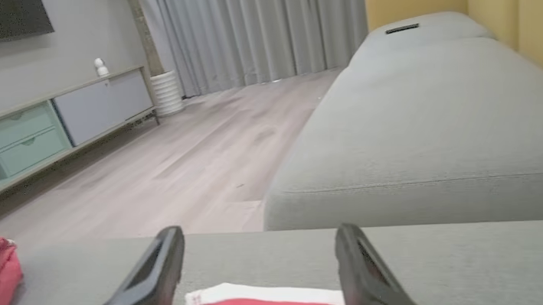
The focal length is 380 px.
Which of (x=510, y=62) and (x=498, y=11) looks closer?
(x=510, y=62)

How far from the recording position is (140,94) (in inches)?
121.69

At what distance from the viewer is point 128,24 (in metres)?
3.61

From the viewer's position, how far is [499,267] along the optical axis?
289 mm

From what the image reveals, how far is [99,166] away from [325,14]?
2.43m

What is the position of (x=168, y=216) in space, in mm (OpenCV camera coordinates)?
(-407, 253, 1456)

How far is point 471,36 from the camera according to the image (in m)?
1.48

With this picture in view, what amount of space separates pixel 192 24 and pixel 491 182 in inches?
155.29

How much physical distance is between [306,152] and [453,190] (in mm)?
266

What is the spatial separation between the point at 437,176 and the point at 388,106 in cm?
28.7

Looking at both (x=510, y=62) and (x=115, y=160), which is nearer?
(x=510, y=62)

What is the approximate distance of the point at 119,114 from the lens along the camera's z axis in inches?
111.29

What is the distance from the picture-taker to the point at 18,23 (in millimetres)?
2470

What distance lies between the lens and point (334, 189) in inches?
23.56

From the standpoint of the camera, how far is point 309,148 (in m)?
0.73

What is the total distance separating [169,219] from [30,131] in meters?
1.28

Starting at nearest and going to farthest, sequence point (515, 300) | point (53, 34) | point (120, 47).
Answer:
point (515, 300) < point (53, 34) < point (120, 47)

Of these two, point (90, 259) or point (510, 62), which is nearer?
point (90, 259)

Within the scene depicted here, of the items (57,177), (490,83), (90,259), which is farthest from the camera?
(57,177)

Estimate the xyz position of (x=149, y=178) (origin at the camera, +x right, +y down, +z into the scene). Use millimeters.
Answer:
(-645, 137, 1970)

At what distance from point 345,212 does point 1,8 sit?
106.93 inches

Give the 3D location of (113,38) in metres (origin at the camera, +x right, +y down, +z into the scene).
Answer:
(-1.391, -0.996, 3.414)

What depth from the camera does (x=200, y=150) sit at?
87.11 inches
